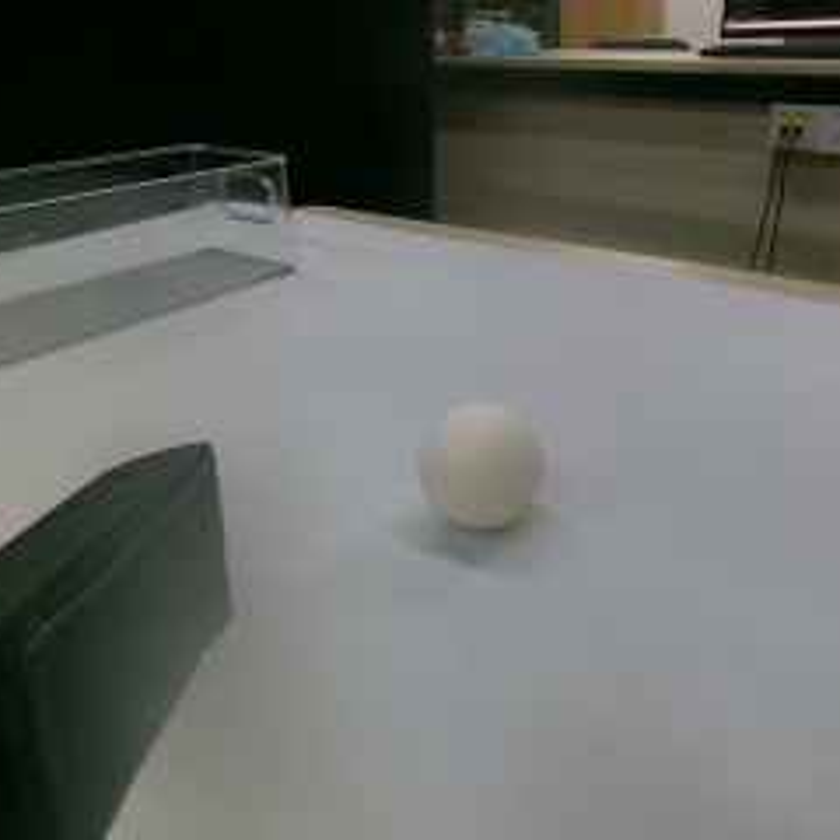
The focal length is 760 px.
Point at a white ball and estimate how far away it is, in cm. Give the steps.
Position in the image: (477, 449)
Opposite edges: (418, 465), (540, 465)
Apparent size = 540 - 418 = 122 px
Actual size ≈ 3.8 cm
Depth = focal length × actual size / apparent size = 760 × 3.8 / 122 = 23.7 cm
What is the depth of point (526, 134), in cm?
175.3
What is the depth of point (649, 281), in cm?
46.8
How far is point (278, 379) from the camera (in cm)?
35.2
